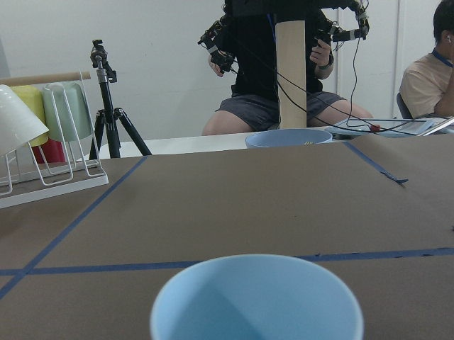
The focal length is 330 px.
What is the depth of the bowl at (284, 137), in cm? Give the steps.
Actual size ≈ 19.7 cm
Edge pixels: (245, 140), (331, 134)
Size in pixels = √((331 - 245)² + (140 - 134)²) = 86 px
Distance from the camera = focal length · actual size / size in pixels = 330 · 19.7 / 86 = 75.6 cm
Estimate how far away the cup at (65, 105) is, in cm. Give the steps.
Actual size ≈ 9.1 cm
Edge pixels: (62, 82), (71, 140)
Size in pixels = √((71 - 62)² + (140 - 82)²) = 59 px
Distance from the camera = focal length · actual size / size in pixels = 330 · 9.1 / 59 = 50.9 cm
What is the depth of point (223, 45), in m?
1.505
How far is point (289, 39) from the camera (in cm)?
115.5
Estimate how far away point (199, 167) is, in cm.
57.1
